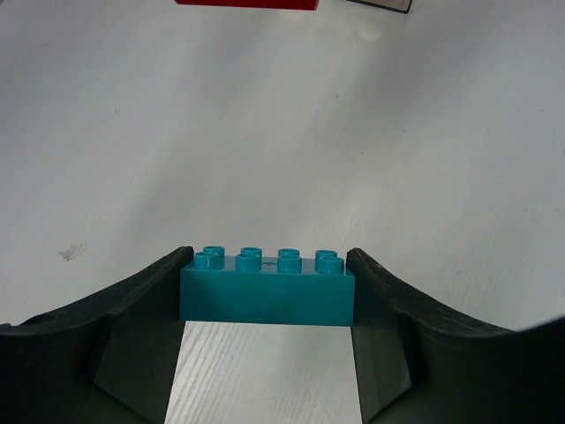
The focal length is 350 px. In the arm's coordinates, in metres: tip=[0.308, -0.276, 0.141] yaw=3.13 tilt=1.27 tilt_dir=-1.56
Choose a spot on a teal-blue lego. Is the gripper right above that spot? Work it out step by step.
Teal-blue lego: at (289, 289)
Spot straight below the gripper: (266, 256)
Gap right in the image: about 0.011 m
Gap up in the image: about -0.018 m
Image right, in the arm's axes = (cos(yaw), sin(yaw)) = (cos(3.13), sin(3.13)) = (-1.000, 0.012)
Image up, in the arm's axes = (-sin(yaw), cos(yaw)) = (-0.012, -1.000)
Move = gap right * image right + gap up * image up = 0.011 * (-1.000, 0.012) + (-0.018) * (-0.012, -1.000) = (-0.011, 0.018) m
Target = tip + move = (0.308, -0.276) + (-0.011, 0.018) = (0.297, -0.258) m
Length of the move = sqrt((-0.011)^2 + 0.018^2) = 0.021 m
Lined up (within 0.02 m)? 0.021 >= 0.02, so no
